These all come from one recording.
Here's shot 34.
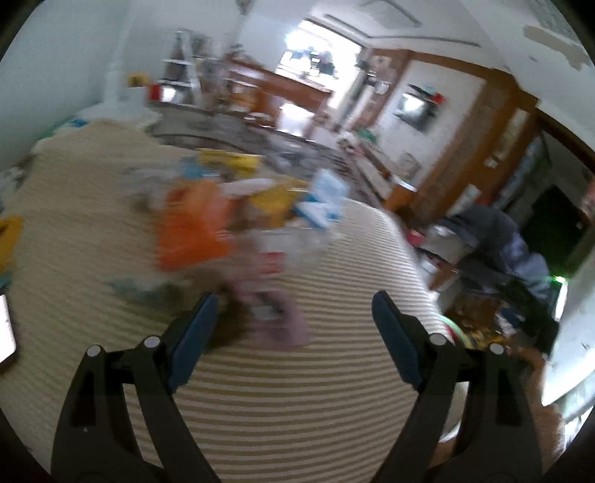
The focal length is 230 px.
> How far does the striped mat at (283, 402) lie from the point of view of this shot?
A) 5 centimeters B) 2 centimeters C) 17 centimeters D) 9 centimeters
C) 17 centimeters
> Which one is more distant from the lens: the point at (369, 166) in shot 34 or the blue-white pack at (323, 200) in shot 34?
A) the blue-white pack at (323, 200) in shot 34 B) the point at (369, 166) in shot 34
B) the point at (369, 166) in shot 34
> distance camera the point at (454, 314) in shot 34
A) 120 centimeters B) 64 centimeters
B) 64 centimeters
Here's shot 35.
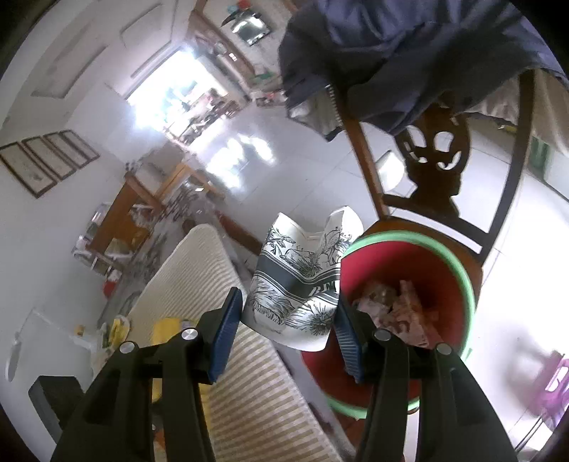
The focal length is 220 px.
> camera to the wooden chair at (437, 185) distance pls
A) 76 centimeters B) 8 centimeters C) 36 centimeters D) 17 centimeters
C) 36 centimeters
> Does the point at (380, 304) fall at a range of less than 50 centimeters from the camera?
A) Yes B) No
A) Yes
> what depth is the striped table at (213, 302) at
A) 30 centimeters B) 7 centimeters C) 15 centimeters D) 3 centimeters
A) 30 centimeters
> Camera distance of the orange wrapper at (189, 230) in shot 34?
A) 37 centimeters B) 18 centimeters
B) 18 centimeters
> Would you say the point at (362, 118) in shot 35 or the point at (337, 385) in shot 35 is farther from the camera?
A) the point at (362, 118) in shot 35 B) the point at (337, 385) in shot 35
A) the point at (362, 118) in shot 35
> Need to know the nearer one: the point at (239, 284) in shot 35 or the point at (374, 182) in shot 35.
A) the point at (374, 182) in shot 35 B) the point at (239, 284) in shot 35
B) the point at (239, 284) in shot 35
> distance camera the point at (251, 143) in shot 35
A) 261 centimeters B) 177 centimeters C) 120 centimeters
A) 261 centimeters
